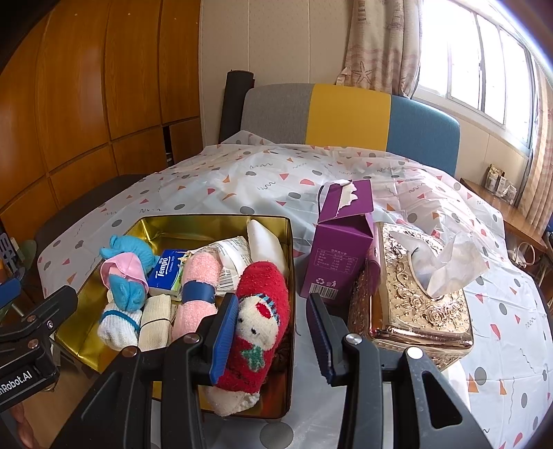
The tin at <207, 221> is farther from the camera than the ornate gold tissue box at <415, 304> by 0.205 meters.
The nearer to the camera, of the purple carton at <339, 256> and the red snowman sock at <263, 311>, is the red snowman sock.
Out of point <305, 197> and point <150, 136>, closest to the camera is point <305, 197>.
